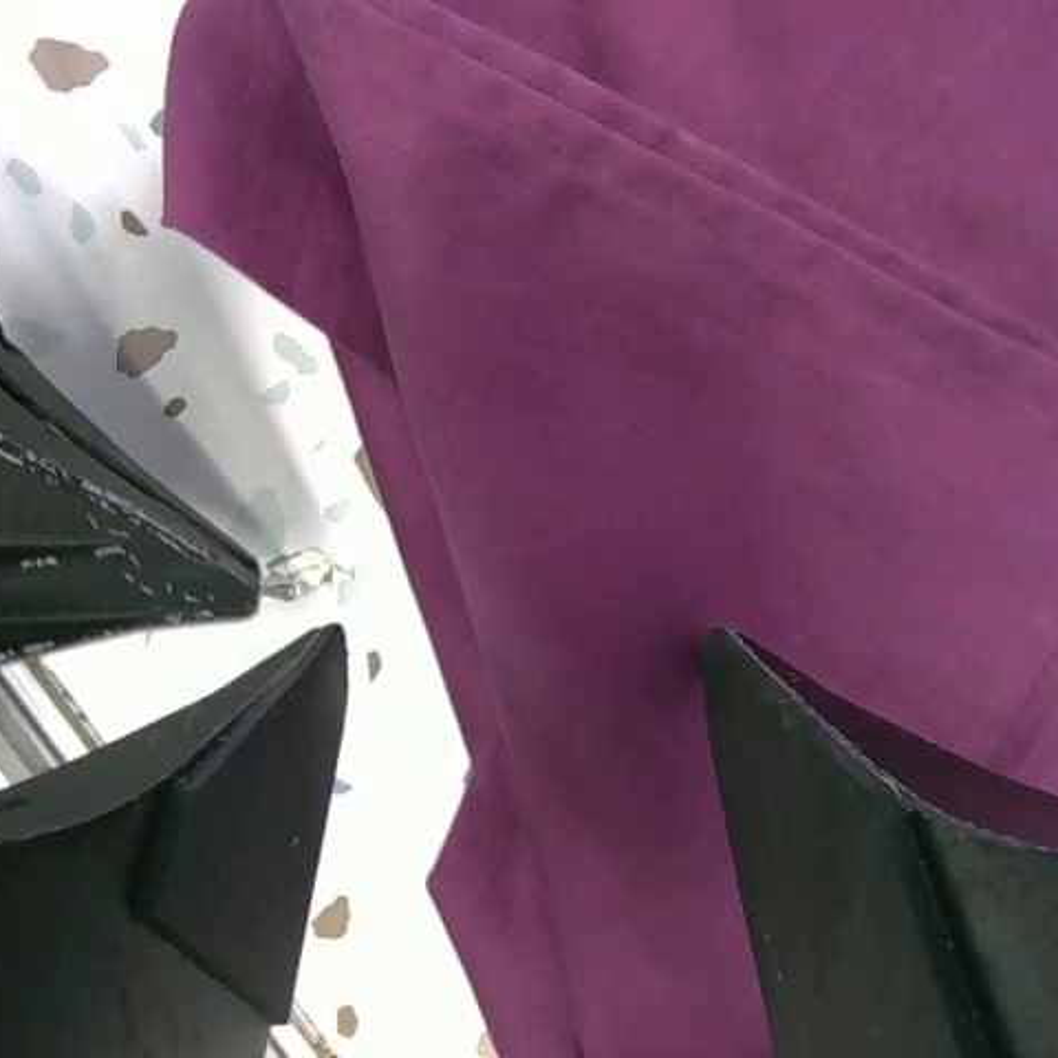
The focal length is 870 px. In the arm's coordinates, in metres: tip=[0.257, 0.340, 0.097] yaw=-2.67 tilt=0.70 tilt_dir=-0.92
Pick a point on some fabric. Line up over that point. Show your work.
Fabric: at (790, 320)
Going straight down, the gripper lands at: (525, 642)
Gap right in the image ≈ 0.041 m
Gap up in the image ≈ 0.054 m
Image right, in the arm's axes = (cos(yaw), sin(yaw)) = (cos(-2.67), sin(-2.67)) = (-0.891, -0.454)
Image up, in the arm's axes = (-sin(yaw), cos(yaw)) = (0.454, -0.891)
Move = gap right × image right + gap up × image up = 0.041 × (-0.891, -0.454) + 0.054 × (0.454, -0.891) = (-0.012, -0.067) m
Goal = tip + move = (0.257, 0.340) + (-0.012, -0.067) = (0.245, 0.273) m
Distance to move = √((-0.012)² + (-0.067)²) = 0.068 m
Already lined up (within 0.02 m)? 0.068 ≥ 0.02, so no
